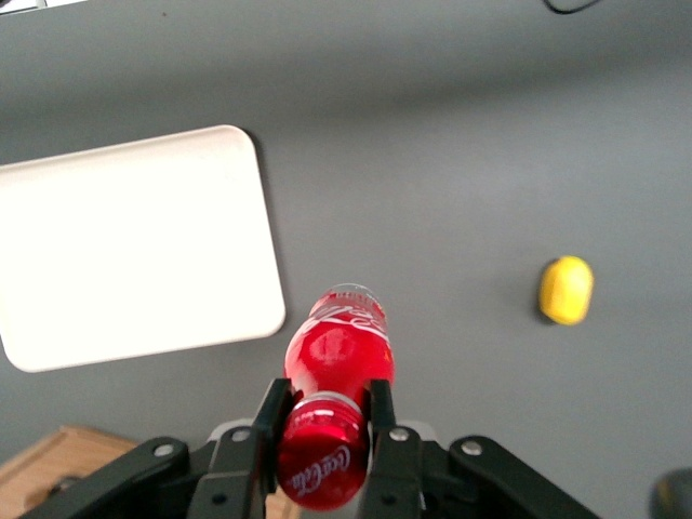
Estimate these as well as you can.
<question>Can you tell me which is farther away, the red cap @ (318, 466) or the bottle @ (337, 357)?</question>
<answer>the bottle</answer>
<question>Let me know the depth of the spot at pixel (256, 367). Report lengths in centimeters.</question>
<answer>roughly 53.5 centimeters</answer>
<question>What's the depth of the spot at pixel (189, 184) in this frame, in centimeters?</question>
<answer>roughly 50.7 centimeters</answer>
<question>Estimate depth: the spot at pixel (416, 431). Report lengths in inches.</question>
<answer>roughly 4.3 inches</answer>
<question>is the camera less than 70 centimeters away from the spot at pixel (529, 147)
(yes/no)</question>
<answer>yes</answer>
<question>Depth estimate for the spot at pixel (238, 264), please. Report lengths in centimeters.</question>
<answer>roughly 51.8 centimeters</answer>
